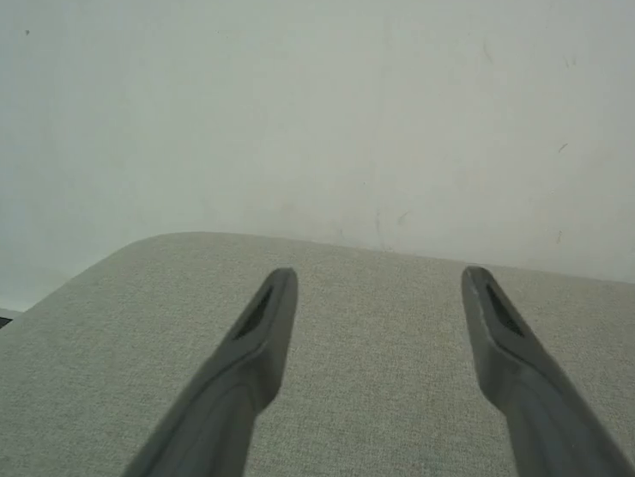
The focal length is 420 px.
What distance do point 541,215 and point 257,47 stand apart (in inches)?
17.76

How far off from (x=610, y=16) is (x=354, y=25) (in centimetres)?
30.5

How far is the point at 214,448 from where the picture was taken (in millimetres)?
67

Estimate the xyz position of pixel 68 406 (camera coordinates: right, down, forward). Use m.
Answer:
(-0.159, 0.108, 0.307)

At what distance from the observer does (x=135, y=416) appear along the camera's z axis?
0.952ft

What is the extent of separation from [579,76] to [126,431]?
0.561 meters

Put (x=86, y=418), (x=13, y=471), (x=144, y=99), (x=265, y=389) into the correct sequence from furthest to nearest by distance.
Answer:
(x=144, y=99) > (x=86, y=418) > (x=13, y=471) > (x=265, y=389)

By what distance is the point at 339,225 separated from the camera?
2.154 feet

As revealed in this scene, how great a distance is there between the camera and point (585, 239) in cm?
54.8

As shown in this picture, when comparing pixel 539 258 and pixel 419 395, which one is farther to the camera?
pixel 539 258

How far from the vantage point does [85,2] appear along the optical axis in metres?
0.618

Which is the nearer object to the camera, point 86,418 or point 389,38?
point 86,418

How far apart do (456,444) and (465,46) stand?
44.4cm

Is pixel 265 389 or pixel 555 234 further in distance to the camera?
pixel 555 234

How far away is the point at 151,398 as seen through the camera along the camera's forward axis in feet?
0.993

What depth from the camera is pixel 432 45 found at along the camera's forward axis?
1.642 ft

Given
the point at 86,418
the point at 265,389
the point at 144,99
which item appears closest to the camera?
the point at 265,389

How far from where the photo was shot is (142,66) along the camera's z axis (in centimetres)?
63.5

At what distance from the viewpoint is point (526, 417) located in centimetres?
6.4

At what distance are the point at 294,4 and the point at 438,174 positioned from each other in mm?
287

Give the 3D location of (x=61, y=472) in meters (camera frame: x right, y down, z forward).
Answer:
(-0.141, 0.129, 0.263)

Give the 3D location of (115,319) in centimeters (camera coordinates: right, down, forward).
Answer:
(-16.7, 6.7, 39.2)

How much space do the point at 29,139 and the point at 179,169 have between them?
0.264 m
